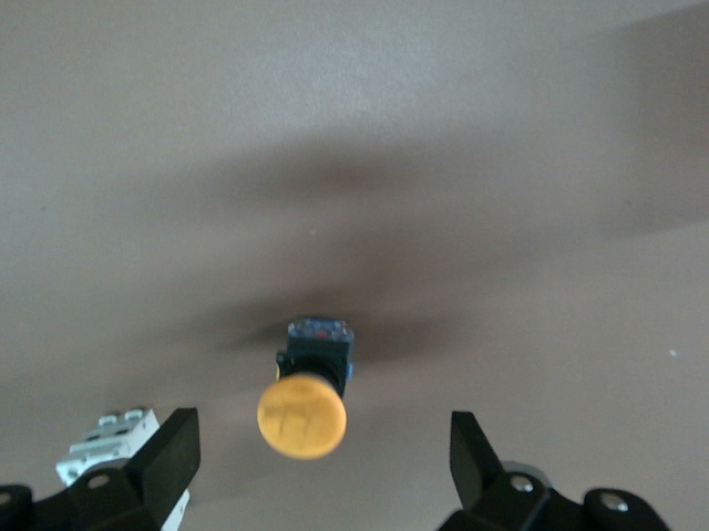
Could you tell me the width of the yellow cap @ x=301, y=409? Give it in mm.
Best guess: 39mm.
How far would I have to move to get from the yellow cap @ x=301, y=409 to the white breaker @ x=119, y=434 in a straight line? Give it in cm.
approx 13.9cm
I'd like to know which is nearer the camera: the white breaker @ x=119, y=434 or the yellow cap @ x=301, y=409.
Closer: the yellow cap
